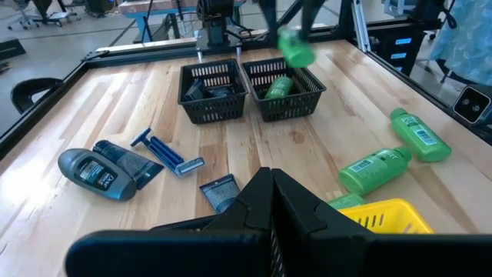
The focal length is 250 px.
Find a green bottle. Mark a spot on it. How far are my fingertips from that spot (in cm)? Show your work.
Where the fingertips would meet: pixel (270, 184), depth ~ 11.0 cm
Green bottle: pixel (431, 149), depth ~ 31.0 cm
Forward = object depth - fingertip depth = 31.0 - 11.0 = 20.0 cm
Right of the fingertips ~ 22.2 cm
Down from the fingertips ~ -0.7 cm
Straight-line distance = sqrt(forward**2 + right**2 + down**2) = sqrt(20.0**2 + 22.2**2 + (-0.7)**2) = 29.9 cm
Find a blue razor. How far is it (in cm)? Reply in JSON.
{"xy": [181, 166], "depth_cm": 32.9}
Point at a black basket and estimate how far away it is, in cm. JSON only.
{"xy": [219, 73], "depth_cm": 51.6}
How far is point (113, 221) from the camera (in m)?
0.289
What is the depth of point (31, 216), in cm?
30.3
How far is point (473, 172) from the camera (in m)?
0.303
